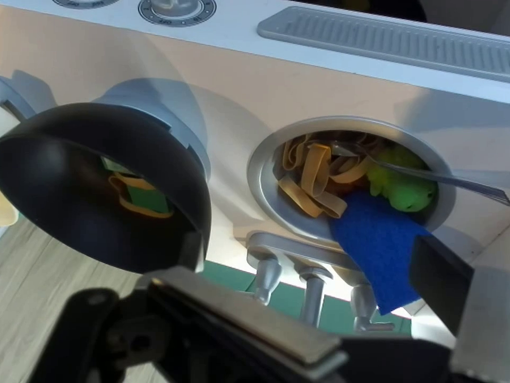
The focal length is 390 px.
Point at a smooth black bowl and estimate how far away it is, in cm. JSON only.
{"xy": [50, 174], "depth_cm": 31.3}
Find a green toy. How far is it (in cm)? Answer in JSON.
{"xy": [409, 192], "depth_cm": 30.2}
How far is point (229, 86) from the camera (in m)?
0.276
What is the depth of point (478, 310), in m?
0.097
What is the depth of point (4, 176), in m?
0.282
